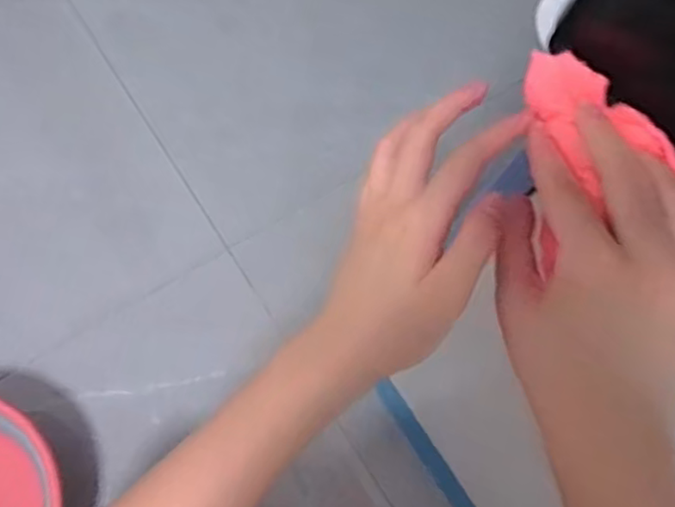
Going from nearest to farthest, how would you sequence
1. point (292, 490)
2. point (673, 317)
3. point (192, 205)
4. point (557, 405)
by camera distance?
point (673, 317)
point (557, 405)
point (292, 490)
point (192, 205)

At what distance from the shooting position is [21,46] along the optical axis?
38.21 inches

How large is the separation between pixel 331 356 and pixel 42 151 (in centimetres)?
82.8

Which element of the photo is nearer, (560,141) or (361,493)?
(560,141)

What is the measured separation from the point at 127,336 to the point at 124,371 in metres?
0.047

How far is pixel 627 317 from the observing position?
270 mm

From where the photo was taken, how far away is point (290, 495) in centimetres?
80.0

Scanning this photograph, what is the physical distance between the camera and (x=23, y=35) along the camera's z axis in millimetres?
969

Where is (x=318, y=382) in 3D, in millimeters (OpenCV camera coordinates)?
(-10, 60, 306)

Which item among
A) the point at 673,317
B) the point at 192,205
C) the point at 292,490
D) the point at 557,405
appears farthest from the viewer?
the point at 192,205

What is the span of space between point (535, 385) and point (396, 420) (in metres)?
0.534

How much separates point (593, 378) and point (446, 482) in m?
0.559

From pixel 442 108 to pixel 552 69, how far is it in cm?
5.1

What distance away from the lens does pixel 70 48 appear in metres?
0.963

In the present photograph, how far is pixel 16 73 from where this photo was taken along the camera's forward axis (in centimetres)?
97.0

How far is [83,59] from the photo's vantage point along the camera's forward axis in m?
0.960

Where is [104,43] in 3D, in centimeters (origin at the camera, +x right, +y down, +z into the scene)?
(-36.8, -33.2, 95.7)

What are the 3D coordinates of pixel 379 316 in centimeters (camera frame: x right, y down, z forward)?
(1.7, 2.8, 29.5)

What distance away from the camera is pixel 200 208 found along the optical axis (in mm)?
902

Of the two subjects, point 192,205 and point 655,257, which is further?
point 192,205

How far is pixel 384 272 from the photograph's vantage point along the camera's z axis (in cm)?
29.8

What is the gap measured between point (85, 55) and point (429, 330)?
0.869 meters

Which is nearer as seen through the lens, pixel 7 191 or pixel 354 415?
pixel 354 415
